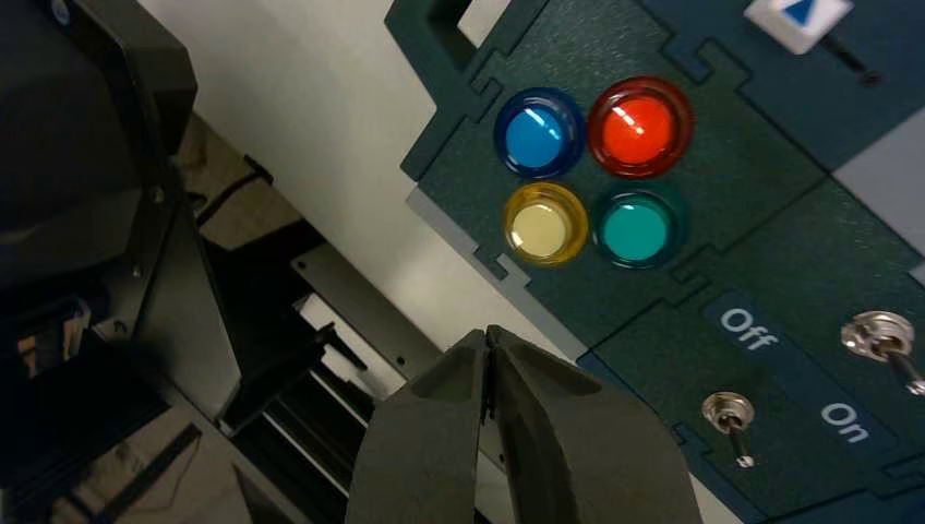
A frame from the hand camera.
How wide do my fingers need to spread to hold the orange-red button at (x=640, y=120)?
Around 32 millimeters, I'd say.
